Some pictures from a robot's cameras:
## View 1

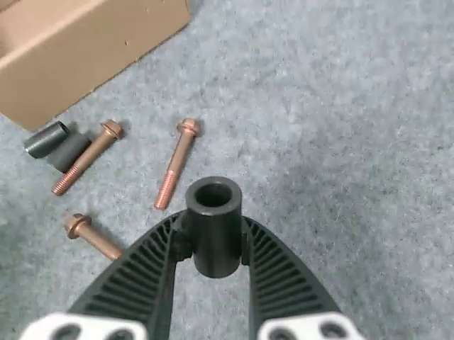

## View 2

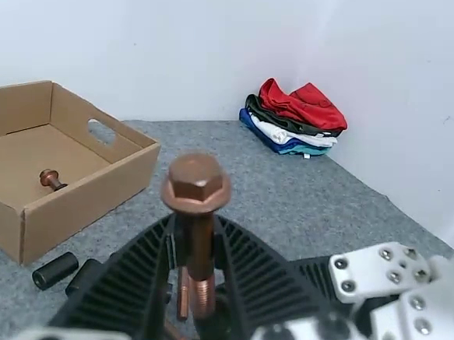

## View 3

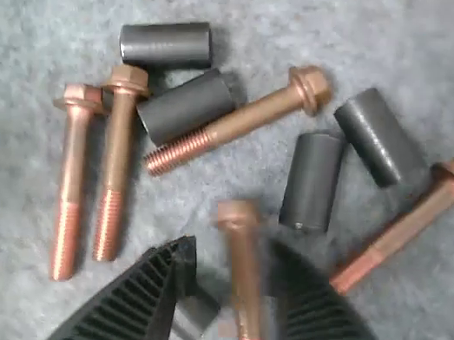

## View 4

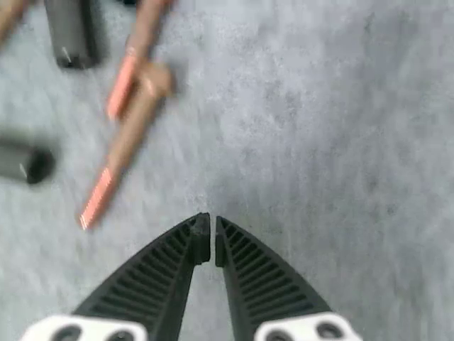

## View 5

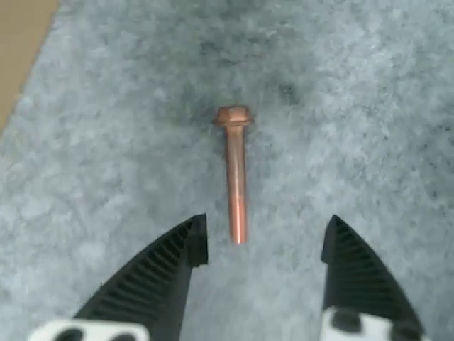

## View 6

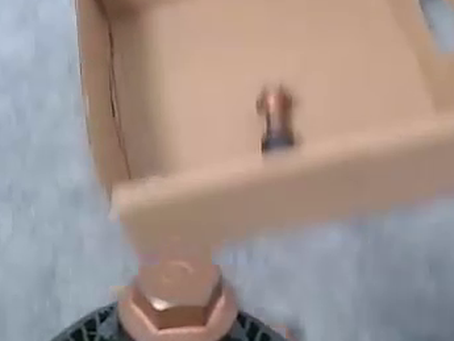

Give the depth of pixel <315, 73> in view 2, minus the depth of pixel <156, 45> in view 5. 62.6 cm
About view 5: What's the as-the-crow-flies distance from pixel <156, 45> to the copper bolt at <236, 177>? approximately 8.1 cm
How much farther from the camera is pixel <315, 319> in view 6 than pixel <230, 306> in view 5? 10.1 cm
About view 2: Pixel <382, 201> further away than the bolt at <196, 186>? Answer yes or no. yes
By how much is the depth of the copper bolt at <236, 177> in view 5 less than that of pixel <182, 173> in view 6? 17.3 cm
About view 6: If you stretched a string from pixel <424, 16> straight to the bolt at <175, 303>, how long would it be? approximately 30.4 cm
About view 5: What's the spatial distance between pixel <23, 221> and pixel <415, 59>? approximately 23.3 cm
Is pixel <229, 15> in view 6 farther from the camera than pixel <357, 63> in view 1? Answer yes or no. yes
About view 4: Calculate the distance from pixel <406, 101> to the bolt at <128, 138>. approximately 12.4 cm
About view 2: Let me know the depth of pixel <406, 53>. approximately 65.1 cm
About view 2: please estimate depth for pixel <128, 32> approximately 52.2 cm
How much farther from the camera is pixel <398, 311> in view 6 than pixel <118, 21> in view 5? 13.0 cm
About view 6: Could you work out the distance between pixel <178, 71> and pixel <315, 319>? approximately 18.1 cm
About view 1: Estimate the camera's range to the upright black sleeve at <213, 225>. approximately 10.8 cm
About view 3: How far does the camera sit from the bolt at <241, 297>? approximately 13.7 cm
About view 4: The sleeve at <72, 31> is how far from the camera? approximately 13.7 cm
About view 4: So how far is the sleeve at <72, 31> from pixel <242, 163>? approximately 9.2 cm
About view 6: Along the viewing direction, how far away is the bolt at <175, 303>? approximately 10.7 cm
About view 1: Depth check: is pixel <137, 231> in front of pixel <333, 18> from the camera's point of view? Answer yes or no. yes
